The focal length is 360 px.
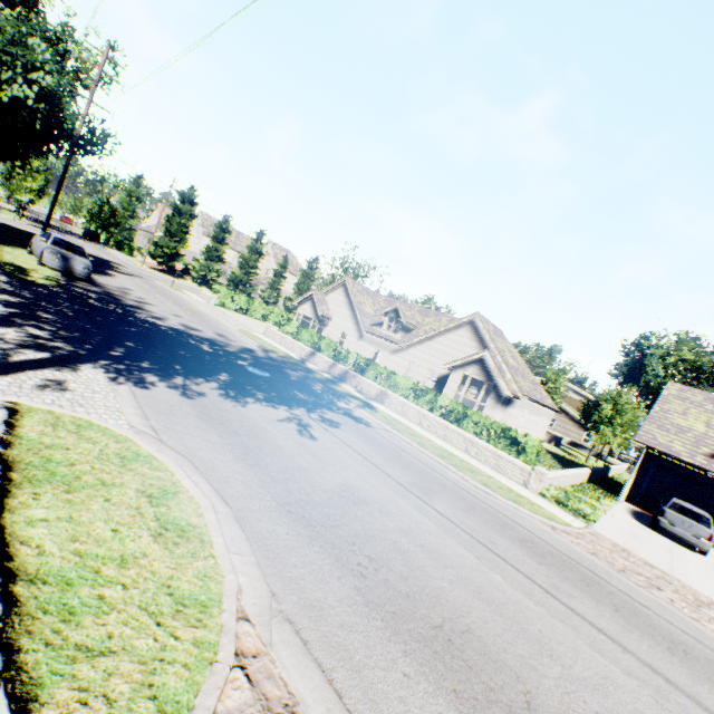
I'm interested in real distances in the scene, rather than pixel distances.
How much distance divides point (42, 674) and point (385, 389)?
16.6 metres

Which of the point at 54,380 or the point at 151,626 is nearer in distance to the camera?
the point at 151,626

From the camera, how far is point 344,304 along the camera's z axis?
3656cm

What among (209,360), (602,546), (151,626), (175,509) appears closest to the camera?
(151,626)

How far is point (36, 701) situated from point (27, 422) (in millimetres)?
3923

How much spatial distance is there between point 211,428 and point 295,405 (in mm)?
4471

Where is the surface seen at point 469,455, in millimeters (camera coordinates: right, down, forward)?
(4647, 4092, 14797)

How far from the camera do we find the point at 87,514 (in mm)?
3834

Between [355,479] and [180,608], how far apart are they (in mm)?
4955

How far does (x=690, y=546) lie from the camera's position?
1473cm

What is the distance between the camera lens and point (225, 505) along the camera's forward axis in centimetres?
515

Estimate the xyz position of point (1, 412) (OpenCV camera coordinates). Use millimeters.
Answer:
(-4914, 764, 4938)

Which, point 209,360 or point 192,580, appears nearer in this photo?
point 192,580

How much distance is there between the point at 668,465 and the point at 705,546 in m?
7.07

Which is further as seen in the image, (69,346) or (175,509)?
(69,346)

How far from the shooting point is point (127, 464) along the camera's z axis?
16.3 feet

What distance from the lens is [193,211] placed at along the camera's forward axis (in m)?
47.7

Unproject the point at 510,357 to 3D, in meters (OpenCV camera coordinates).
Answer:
(11.59, 0.04, 26.97)

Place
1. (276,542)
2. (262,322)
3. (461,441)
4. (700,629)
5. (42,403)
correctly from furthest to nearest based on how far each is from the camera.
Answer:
(262,322), (461,441), (700,629), (42,403), (276,542)

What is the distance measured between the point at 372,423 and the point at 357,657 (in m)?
10.3

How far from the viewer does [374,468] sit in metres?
9.09

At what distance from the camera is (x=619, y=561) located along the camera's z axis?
9688mm

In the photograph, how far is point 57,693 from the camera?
2.33 meters
